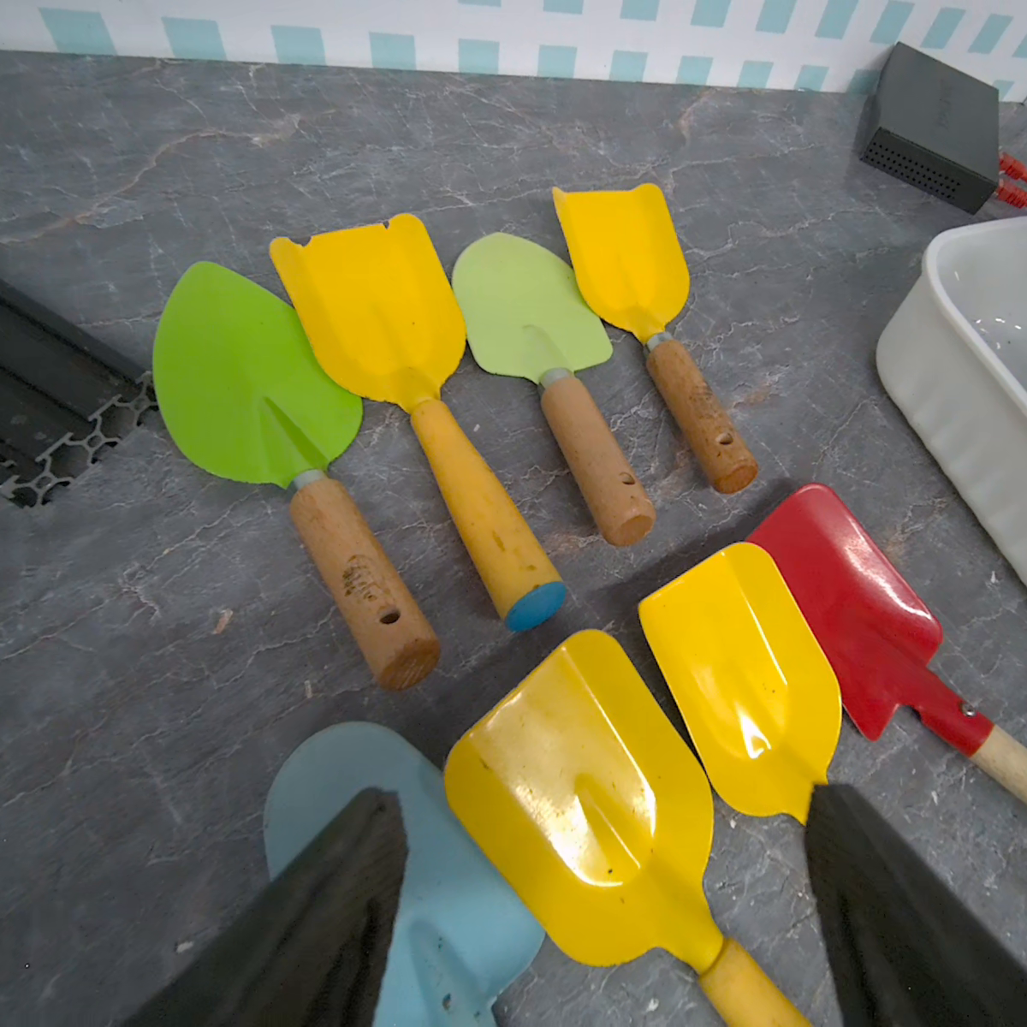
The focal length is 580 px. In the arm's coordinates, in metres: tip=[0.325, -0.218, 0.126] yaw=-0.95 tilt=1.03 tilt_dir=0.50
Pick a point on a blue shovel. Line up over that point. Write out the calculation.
Blue shovel: pixel (466, 943)
Going straight down, the gripper lands at: (531, 845)
Offset right in the image ≈ -0.017 m
Offset up in the image ≈ -0.024 m
Image right, in the arm's axes = (cos(yaw), sin(yaw)) = (cos(-0.95), sin(-0.95)) = (0.582, -0.813)
Image up, in the arm's axes = (-sin(yaw), cos(yaw)) = (0.813, 0.582)
Move = offset right × image right + offset up × image up = -0.017 × (0.582, -0.813) + (-0.024) × (0.813, 0.582) = (-0.029, 0.000) m
Goal = tip + move = (0.325, -0.218) + (-0.029, 0.000) = (0.296, -0.218) m
Distance to move = √((-0.029)² + 0.000²) = 0.029 m
Lined up already (within 0.02 m)? 0.029 ≥ 0.02, so no
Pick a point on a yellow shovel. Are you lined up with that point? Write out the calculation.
Yellow shovel: pixel (620, 226)
Going straight down, the gripper lands at: (531, 845)
Offset right in the image ≈ 0.032 m
Offset up in the image ≈ 0.282 m
Image right, in the arm's axes = (cos(yaw), sin(yaw)) = (cos(-0.95), sin(-0.95)) = (0.582, -0.813)
Image up, in the arm's axes = (-sin(yaw), cos(yaw)) = (0.813, 0.582)
Move = offset right × image right + offset up × image up = 0.032 × (0.582, -0.813) + 0.282 × (0.813, 0.582) = (0.248, 0.138) m
Goal = tip + move = (0.325, -0.218) + (0.248, 0.138) = (0.573, -0.080) m
Distance to move = √(0.248² + 0.138²) = 0.284 m
Lined up (within 0.02 m)? 0.284 ≥ 0.02, so no
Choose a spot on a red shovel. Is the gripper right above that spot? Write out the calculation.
Red shovel: pixel (876, 629)
Going straight down, the gripper lands at: (531, 845)
Offset right in the image ≈ 0.152 m
Offset up in the image ≈ 0.080 m
Image right, in the arm's axes = (cos(yaw), sin(yaw)) = (cos(-0.95), sin(-0.95)) = (0.582, -0.813)
Image up, in the arm's axes = (-sin(yaw), cos(yaw)) = (0.813, 0.582)
Move = offset right × image right + offset up × image up = 0.152 × (0.582, -0.813) + 0.080 × (0.813, 0.582) = (0.154, -0.077) m
Goal = tip + move = (0.325, -0.218) + (0.154, -0.077) = (0.479, -0.295) m
Distance to move = √(0.154² + (-0.077)²) = 0.172 m
Lined up (within 0.02 m)? 0.172 ≥ 0.02, so no
